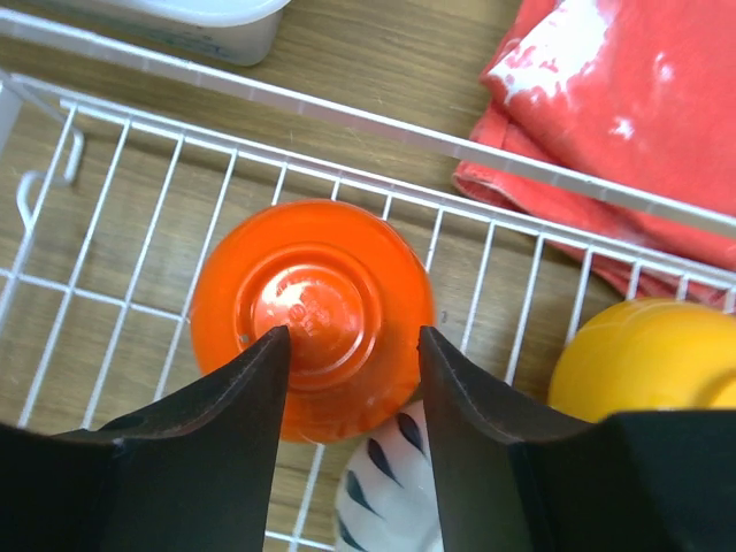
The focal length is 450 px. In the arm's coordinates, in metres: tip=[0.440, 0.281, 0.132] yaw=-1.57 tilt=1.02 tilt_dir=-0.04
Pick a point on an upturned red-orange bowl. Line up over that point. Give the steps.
Upturned red-orange bowl: at (312, 312)
Going straight down, the gripper lands at: (352, 338)
Offset right in the image ≈ -0.013 m
Offset up in the image ≈ 0.009 m
Image right, in the arm's axes = (cos(yaw), sin(yaw)) = (cos(-1.57), sin(-1.57)) = (0.001, -1.000)
Image up, in the arm's axes = (-sin(yaw), cos(yaw)) = (1.000, 0.001)
Move = offset right * image right + offset up * image up = -0.013 * (0.001, -1.000) + 0.009 * (1.000, 0.001) = (0.009, 0.013) m
New position = tip + move = (0.440, 0.281) + (0.009, 0.013) = (0.449, 0.294) m
Distance to move = sqrt(0.009^2 + 0.013^2) = 0.016 m
Lined up already (within 0.02 m)? 0.016 < 0.02, so yes
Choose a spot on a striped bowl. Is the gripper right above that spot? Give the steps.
Striped bowl: at (380, 484)
Going straight down, the gripper lands at: (352, 338)
Offset right in the image ≈ 0.011 m
Offset up in the image ≈ -0.056 m
Image right, in the arm's axes = (cos(yaw), sin(yaw)) = (cos(-1.57), sin(-1.57)) = (0.001, -1.000)
Image up, in the arm's axes = (-sin(yaw), cos(yaw)) = (1.000, 0.001)
Move = offset right * image right + offset up * image up = 0.011 * (0.001, -1.000) + (-0.056) * (1.000, 0.001) = (-0.056, -0.011) m
New position = tip + move = (0.440, 0.281) + (-0.056, -0.011) = (0.384, 0.270) m
Distance to move = sqrt((-0.056)^2 + (-0.011)^2) = 0.057 m
Lined up (within 0.02 m)? 0.057 >= 0.02, so no
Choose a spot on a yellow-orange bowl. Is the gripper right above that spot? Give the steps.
Yellow-orange bowl: at (650, 358)
Going straight down, the gripper lands at: (352, 338)
Offset right in the image ≈ 0.123 m
Offset up in the image ≈ -0.009 m
Image right, in the arm's axes = (cos(yaw), sin(yaw)) = (cos(-1.57), sin(-1.57)) = (0.001, -1.000)
Image up, in the arm's axes = (-sin(yaw), cos(yaw)) = (1.000, 0.001)
Move = offset right * image right + offset up * image up = 0.123 * (0.001, -1.000) + (-0.009) * (1.000, 0.001) = (-0.009, -0.123) m
New position = tip + move = (0.440, 0.281) + (-0.009, -0.123) = (0.431, 0.158) m
Distance to move = sqrt((-0.009)^2 + (-0.123)^2) = 0.123 m
Lined up (within 0.02 m)? 0.123 >= 0.02, so no
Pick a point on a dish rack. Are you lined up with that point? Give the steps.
Dish rack: at (346, 115)
Going straight down, the gripper lands at: (352, 338)
Offset right in the image ≈ -0.002 m
Offset up in the image ≈ 0.078 m
Image right, in the arm's axes = (cos(yaw), sin(yaw)) = (cos(-1.57), sin(-1.57)) = (0.001, -1.000)
Image up, in the arm's axes = (-sin(yaw), cos(yaw)) = (1.000, 0.001)
Move = offset right * image right + offset up * image up = -0.002 * (0.001, -1.000) + 0.078 * (1.000, 0.001) = (0.078, 0.002) m
New position = tip + move = (0.440, 0.281) + (0.078, 0.002) = (0.518, 0.283) m
Distance to move = sqrt(0.078^2 + 0.002^2) = 0.078 m
Lined up (within 0.02 m)? 0.078 >= 0.02, so no
